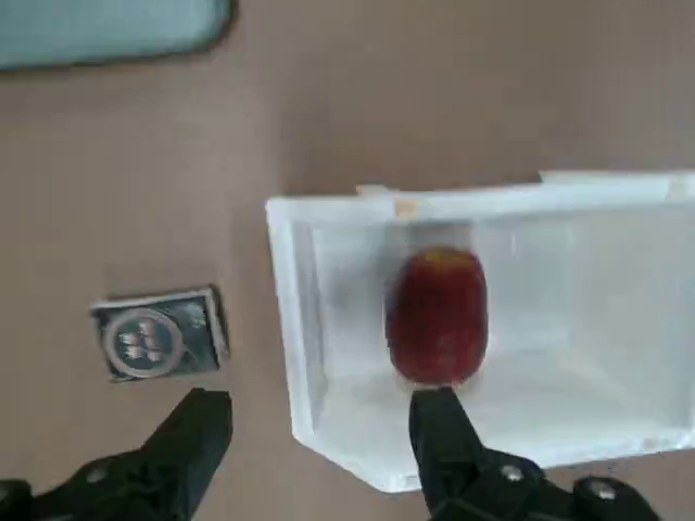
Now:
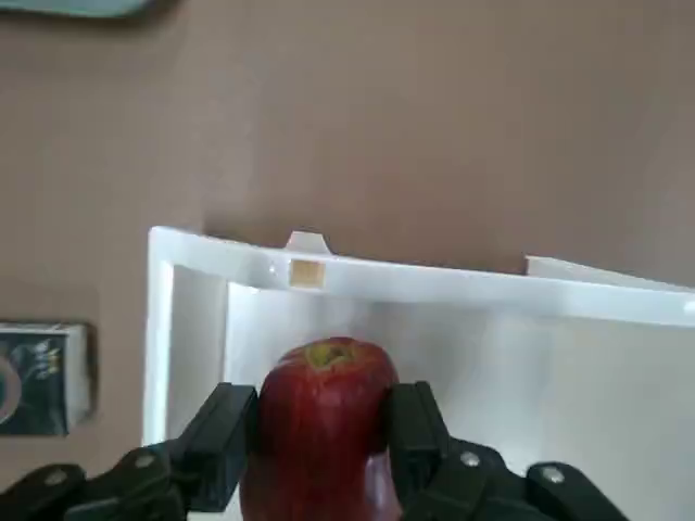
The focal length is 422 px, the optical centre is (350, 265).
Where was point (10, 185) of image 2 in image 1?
[136, 190]
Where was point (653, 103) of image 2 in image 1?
[629, 28]
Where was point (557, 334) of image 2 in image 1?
[572, 233]
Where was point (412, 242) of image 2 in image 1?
[448, 179]
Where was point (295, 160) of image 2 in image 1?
[349, 130]
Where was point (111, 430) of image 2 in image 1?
[244, 363]
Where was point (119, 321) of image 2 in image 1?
[236, 280]
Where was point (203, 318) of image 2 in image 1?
[306, 264]
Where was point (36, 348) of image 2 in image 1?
[188, 308]
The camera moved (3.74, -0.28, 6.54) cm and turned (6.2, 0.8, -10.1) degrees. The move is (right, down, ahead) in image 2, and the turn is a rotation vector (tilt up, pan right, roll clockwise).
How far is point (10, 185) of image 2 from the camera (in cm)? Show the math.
In image 1: (136, 190)
Lens distortion: small
With the camera's turn undone = (136, 190) rotated by (-6.2, -0.8, 10.1) degrees = (145, 200)
Disparity in x = 145 − 10 = 135 px
Pixels from centre = 145 − 350 = -205 px
Depth = (focal length × move right − pixels from centre × move ahead) / disparity = (422 × 3.74 − (-205) × 6.54) / 135 = (1578.28 − (-1340.7)) / 135 = 2918.98 / 135 = 21.6 cm
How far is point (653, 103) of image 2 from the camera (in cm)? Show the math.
In image 1: (629, 28)
Lens distortion: small
With the camera's turn undone = (629, 28) rotated by (-6.2, -0.8, 10.1) degrees = (639, 134)
Disparity in y = 134 − 103 = 31 px
Pixels from centre = 134 − 265 = -131 px
Depth = (focal length × move down − pixels from centre × move ahead) / disparity = (422 × (-0.28) − (-131) × 6.54) / 31 = (-118.16 − (-856.74)) / 31 = 738.58 / 31 = 23.8 cm
